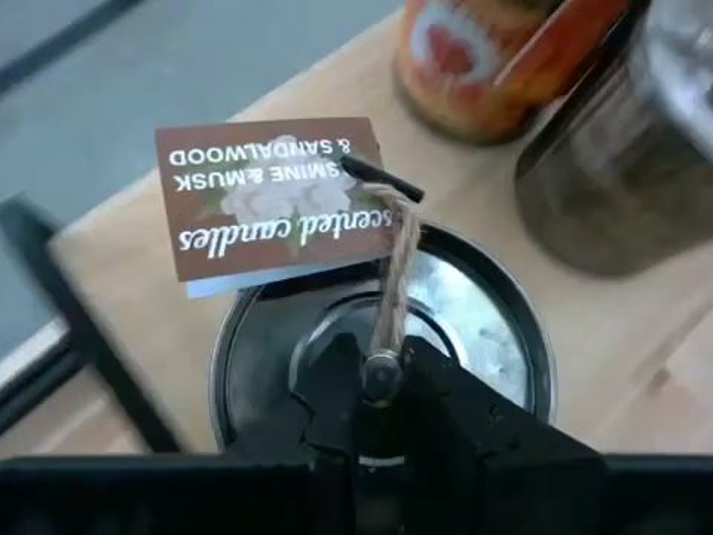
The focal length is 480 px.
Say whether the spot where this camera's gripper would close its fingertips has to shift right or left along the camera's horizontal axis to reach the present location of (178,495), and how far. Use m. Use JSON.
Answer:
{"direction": "left", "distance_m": 0.019}

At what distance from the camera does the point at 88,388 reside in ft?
0.846

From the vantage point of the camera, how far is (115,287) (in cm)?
22.0

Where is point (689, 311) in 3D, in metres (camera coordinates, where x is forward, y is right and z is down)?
(0.371, 0.251, 0.033)

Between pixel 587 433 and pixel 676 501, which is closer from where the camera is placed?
pixel 676 501

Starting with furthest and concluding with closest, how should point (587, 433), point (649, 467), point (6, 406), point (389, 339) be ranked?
point (587, 433) > point (6, 406) > point (389, 339) > point (649, 467)

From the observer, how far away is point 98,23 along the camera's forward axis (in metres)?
1.435

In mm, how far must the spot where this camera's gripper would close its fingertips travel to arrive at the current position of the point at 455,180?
200

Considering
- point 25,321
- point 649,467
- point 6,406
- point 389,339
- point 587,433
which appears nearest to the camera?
point 649,467

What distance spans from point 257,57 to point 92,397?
138.5cm

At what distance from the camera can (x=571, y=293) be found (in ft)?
1.199

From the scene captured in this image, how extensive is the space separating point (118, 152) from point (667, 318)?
53.52 inches

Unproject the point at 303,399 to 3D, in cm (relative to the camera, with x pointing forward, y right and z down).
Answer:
(7.4, -0.8, 2.0)

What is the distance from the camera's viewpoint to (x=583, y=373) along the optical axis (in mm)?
351

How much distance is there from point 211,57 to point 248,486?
1.595 meters

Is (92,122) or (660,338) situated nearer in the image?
(660,338)

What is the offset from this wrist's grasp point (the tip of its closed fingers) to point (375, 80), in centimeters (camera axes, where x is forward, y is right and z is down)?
(17.2, 0.5, -12.9)

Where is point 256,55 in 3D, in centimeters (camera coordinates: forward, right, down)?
(144.1, -30.4, -63.8)

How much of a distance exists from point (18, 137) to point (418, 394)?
5.259ft

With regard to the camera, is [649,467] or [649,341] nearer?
[649,467]

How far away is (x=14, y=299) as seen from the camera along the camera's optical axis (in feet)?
3.861

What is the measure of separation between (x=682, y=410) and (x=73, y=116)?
1.536 m

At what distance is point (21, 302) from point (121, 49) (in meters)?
0.793

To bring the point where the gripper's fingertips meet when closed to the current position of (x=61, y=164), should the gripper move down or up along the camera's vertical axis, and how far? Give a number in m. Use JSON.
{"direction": "up", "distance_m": 0.307}

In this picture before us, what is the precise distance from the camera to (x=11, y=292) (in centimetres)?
118.1

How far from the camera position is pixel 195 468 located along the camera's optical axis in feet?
0.114

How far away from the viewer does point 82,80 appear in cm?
137.4
